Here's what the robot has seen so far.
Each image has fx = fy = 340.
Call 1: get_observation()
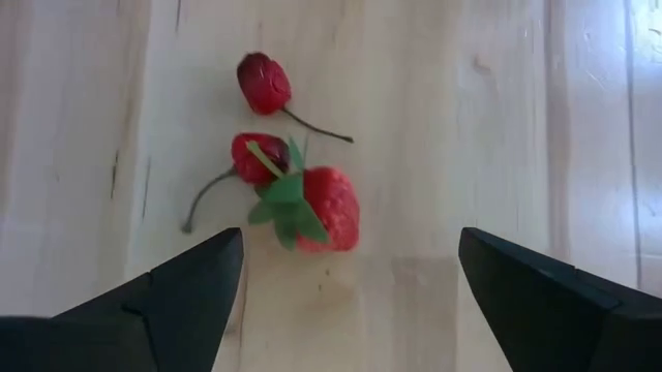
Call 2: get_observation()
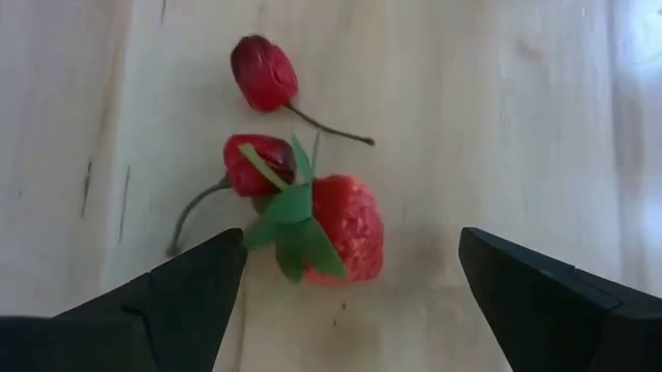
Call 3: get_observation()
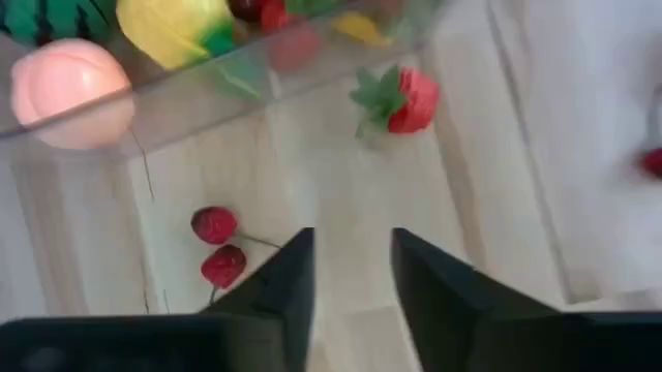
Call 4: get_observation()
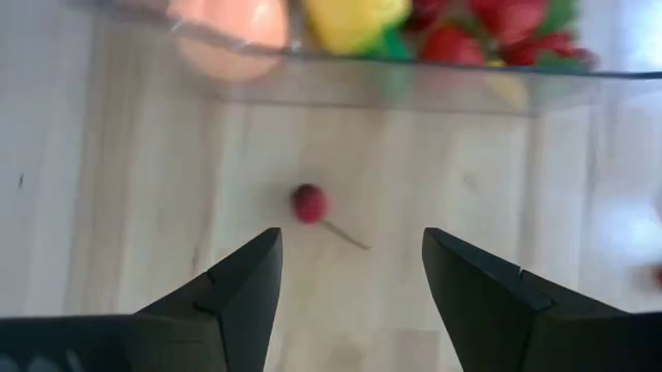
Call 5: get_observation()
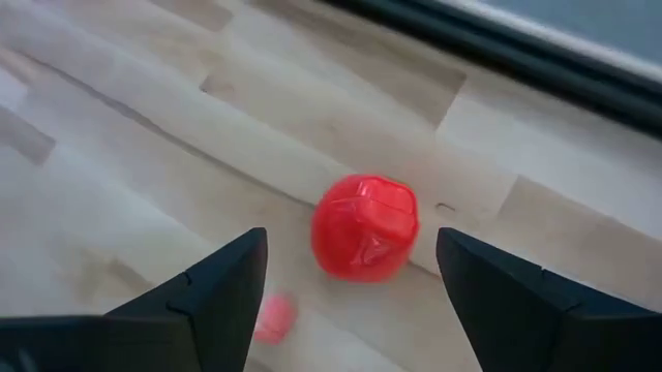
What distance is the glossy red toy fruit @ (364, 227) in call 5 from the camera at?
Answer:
Somewhere near 6.3 inches.
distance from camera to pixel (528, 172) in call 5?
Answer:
Maybe 7.9 inches.
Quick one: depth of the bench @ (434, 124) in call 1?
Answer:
About 5.8 inches.
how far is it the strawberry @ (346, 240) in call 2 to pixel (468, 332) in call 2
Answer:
roughly 2.4 inches
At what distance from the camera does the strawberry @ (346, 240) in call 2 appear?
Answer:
3.4 inches.
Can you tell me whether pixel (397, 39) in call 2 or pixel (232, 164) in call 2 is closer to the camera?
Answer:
Pixel (232, 164) in call 2 is closer.
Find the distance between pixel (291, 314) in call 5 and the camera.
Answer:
That's 7.9 inches.
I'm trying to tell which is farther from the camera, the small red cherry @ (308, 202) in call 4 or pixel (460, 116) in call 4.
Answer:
The farther one is pixel (460, 116) in call 4.
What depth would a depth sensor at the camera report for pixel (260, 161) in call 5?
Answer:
9.1 inches from the camera.
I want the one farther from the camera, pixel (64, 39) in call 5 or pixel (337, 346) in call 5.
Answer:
Pixel (64, 39) in call 5.
